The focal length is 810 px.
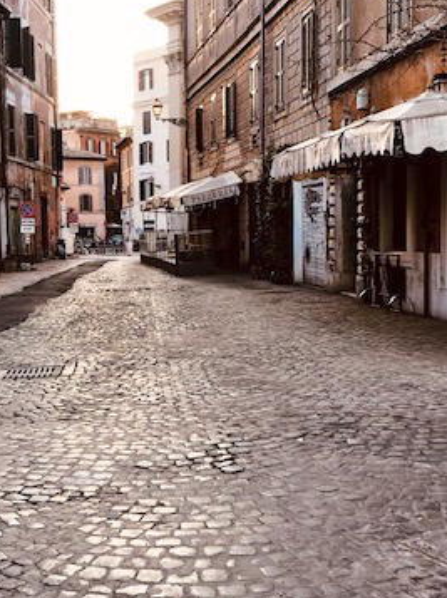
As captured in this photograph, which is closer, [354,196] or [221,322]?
[221,322]

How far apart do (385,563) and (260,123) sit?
1986 centimetres

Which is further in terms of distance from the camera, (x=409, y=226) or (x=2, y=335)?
(x=409, y=226)

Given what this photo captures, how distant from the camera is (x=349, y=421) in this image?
19.3 ft

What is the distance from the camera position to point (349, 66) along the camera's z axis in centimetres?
1550

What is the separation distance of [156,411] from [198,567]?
9.50 ft

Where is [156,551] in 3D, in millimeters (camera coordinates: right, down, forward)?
(-290, 1091, 3491)

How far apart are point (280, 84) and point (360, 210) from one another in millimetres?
6300

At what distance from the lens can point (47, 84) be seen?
39.3 meters

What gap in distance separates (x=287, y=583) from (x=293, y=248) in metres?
17.0

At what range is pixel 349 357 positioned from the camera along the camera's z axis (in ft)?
28.7

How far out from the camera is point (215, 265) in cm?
2692

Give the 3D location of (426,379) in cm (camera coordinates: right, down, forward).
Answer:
(181, 72, 747)

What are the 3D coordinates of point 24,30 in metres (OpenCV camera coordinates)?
(-8.21, -11.05, 32.89)

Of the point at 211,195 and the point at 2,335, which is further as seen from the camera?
the point at 211,195

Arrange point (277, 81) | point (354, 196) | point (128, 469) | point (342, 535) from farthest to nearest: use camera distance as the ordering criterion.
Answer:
point (277, 81), point (354, 196), point (128, 469), point (342, 535)

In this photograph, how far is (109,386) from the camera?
725 centimetres

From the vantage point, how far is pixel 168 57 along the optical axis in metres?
41.7

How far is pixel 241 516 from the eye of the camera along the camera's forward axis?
3.93m

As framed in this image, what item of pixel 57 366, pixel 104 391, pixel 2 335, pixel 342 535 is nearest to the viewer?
pixel 342 535

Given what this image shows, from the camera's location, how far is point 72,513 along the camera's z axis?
395 cm

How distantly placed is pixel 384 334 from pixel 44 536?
751cm

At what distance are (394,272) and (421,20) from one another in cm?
388
